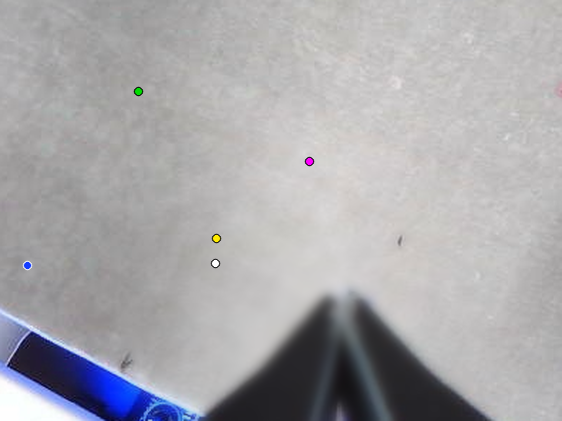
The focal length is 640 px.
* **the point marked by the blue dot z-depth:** 382 millimeters
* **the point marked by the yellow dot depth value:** 373 millimeters
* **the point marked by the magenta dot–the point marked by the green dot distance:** 113 millimeters
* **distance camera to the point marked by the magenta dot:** 375 millimeters
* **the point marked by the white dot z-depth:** 370 millimeters
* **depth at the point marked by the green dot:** 397 millimeters
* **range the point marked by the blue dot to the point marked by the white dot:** 106 millimeters
